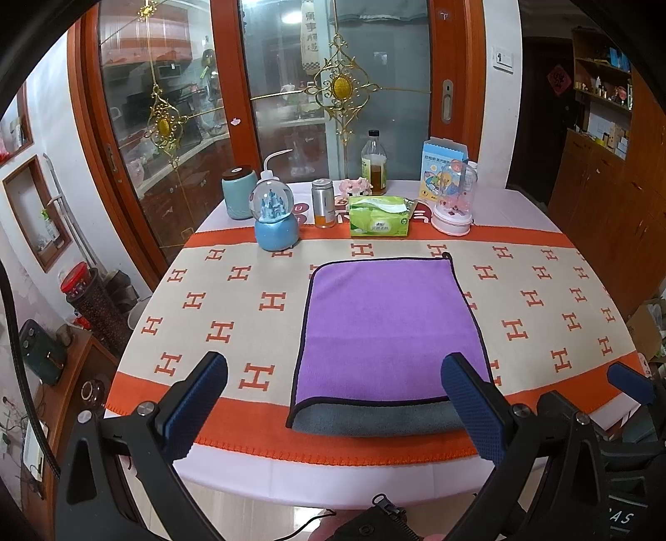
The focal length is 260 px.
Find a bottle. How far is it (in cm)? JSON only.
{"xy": [373, 155], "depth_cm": 66.7}
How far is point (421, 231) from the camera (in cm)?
59.6
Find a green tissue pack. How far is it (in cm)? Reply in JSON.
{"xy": [373, 214], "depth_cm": 54.6}
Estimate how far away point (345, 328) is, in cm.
40.4
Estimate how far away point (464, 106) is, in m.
0.635
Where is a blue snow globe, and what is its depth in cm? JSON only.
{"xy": [271, 199], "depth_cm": 51.2}
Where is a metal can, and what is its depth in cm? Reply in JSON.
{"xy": [322, 187], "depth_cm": 56.1}
